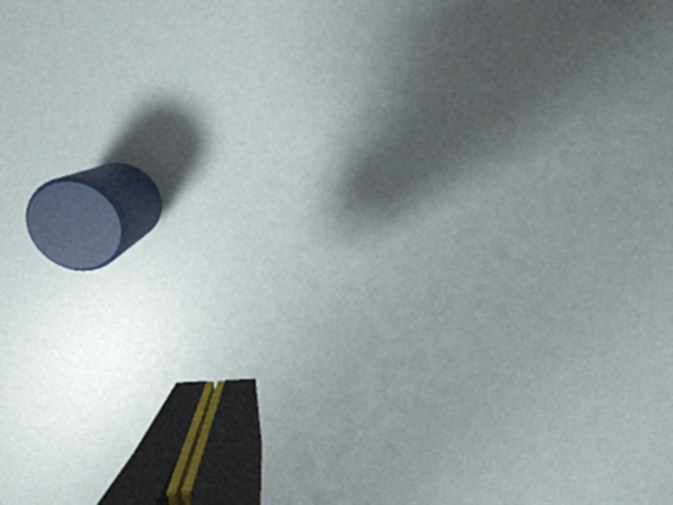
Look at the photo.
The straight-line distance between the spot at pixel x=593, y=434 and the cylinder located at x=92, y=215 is 22.3 cm.
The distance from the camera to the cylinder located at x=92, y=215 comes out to 13.2 cm.
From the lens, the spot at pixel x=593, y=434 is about 21.1 cm away.
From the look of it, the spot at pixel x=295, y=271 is 17.9 cm from the camera.
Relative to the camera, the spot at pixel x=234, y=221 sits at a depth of 17.2 cm.
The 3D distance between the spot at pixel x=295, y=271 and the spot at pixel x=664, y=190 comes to 14.5 cm.
